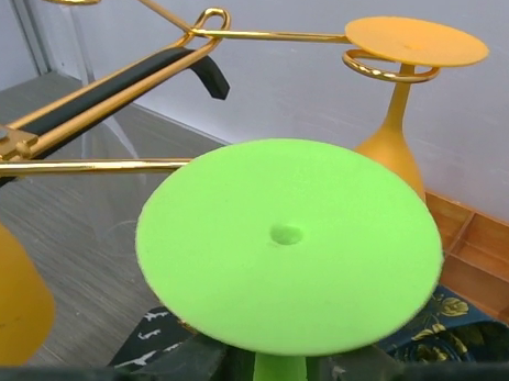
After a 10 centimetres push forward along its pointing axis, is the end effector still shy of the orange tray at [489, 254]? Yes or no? yes
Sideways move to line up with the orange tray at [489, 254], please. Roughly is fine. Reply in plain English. 24 centimetres right to line up with the orange tray at [489, 254].
